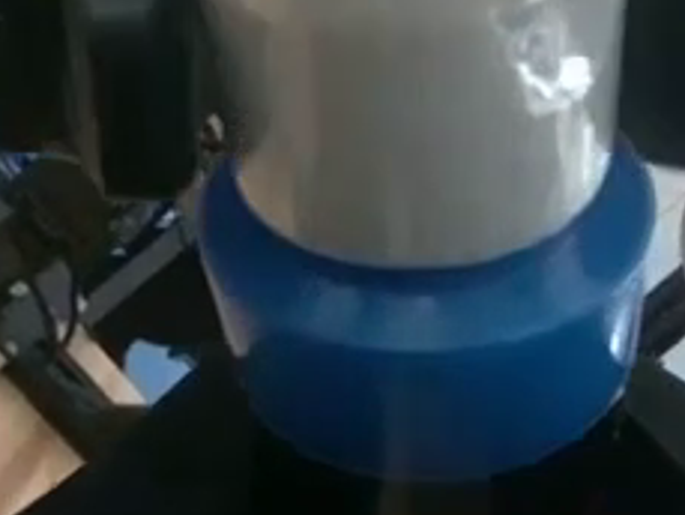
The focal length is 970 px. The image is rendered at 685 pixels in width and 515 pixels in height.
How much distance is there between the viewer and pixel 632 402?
0.083 m

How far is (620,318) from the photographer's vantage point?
6.8 cm

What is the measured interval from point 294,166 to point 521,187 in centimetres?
1.4

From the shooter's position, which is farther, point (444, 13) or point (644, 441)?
point (644, 441)

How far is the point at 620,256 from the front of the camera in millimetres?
67

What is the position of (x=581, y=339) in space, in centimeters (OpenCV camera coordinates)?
(1.6, 0.5, 6.6)

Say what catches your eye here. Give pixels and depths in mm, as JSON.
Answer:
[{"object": "white-capped blue bottle", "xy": [417, 226], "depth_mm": 61}]

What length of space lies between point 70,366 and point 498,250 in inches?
29.95

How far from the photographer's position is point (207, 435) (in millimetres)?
76

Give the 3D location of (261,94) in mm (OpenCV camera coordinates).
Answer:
(-5, -10, 58)

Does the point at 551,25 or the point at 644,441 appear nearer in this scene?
the point at 551,25

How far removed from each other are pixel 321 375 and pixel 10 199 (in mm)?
729

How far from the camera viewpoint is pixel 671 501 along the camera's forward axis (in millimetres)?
73

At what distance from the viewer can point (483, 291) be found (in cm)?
6.4

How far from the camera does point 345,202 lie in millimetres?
60

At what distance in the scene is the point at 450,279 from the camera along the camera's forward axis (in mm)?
64
